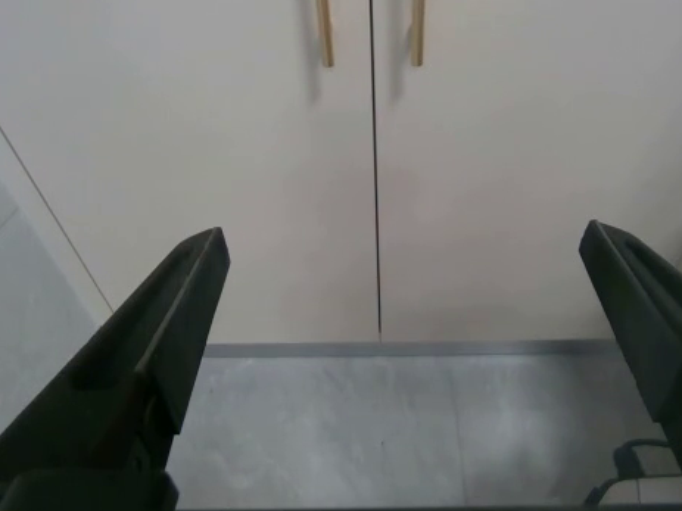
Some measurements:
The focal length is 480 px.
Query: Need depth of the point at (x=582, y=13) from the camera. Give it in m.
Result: 0.408
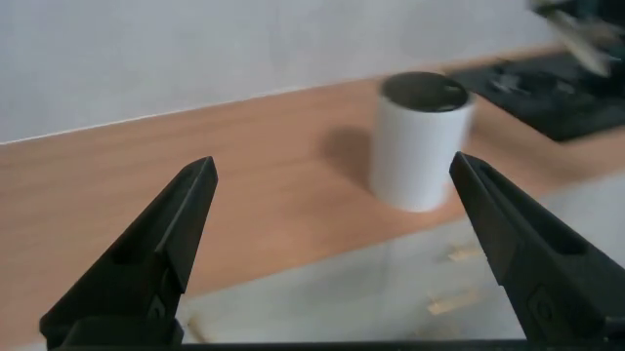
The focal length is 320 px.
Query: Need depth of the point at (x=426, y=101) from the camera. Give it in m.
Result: 0.459
